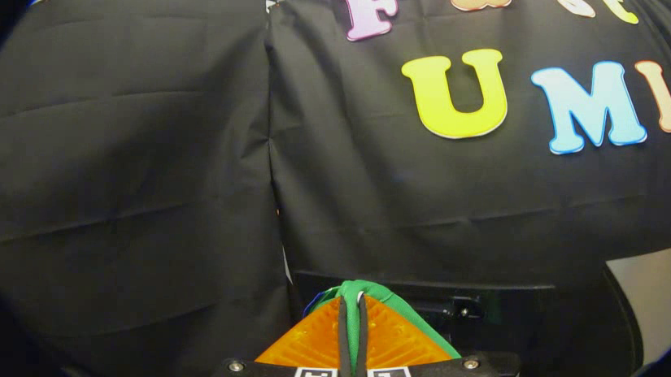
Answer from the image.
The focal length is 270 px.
How far away from the viewer does the black curtain at 156,167 sit? Give it in inches.
Answer: 23.8 in
For this image, determine the depth of the spot at 376,333. Give it in inches.
Answer: 3.9 in
Pick the nearer of the spot at 337,30 and the spot at 173,312.
Answer: the spot at 173,312
Is the gap between the camera and the spot at 368,106 smaller than 25 in? Answer yes or no.
Answer: no
Estimate the distance that separates the black curtain at 156,167 and the spot at 337,30. Give it in inches.
Answer: 31.8 in
Guess how far the spot at 167,149 is from the lens. Give it in inches.
Answer: 24.8 in
